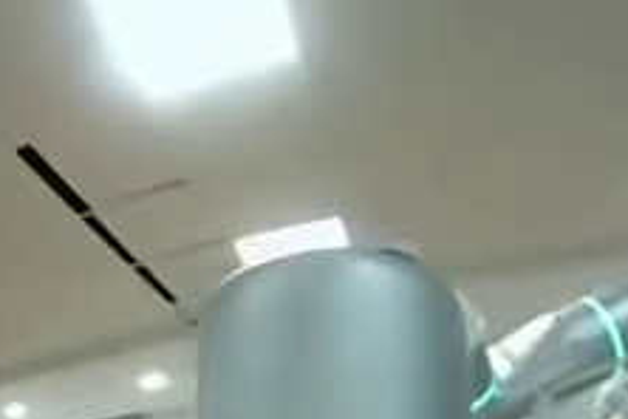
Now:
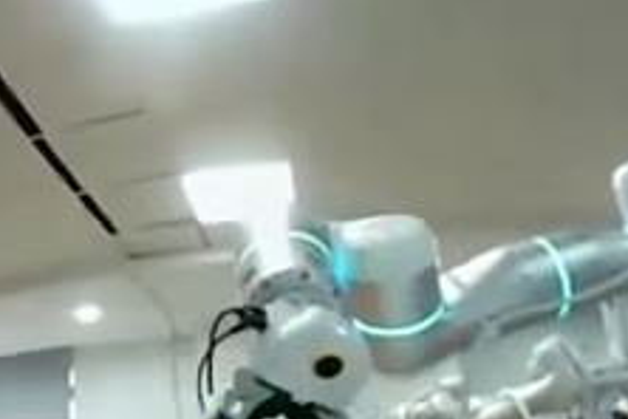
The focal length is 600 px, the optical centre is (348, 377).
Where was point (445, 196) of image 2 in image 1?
[495, 238]
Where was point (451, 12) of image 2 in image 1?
[480, 52]
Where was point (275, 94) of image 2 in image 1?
[317, 153]
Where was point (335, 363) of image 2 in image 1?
moved
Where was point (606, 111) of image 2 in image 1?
out of view
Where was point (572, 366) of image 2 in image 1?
out of view
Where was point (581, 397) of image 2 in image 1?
out of view
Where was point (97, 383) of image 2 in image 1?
out of view
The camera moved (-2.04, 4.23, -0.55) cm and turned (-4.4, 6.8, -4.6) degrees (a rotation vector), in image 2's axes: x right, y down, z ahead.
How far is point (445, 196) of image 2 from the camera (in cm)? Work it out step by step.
Match in image 1: (495, 238)
Lens distortion: too large to triangulate
Depth by eye ≈ 368.5 cm
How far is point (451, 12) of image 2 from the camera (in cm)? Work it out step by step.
Match in image 1: (480, 52)
Lens distortion: too large to triangulate
Depth by eye ≈ 204.9 cm
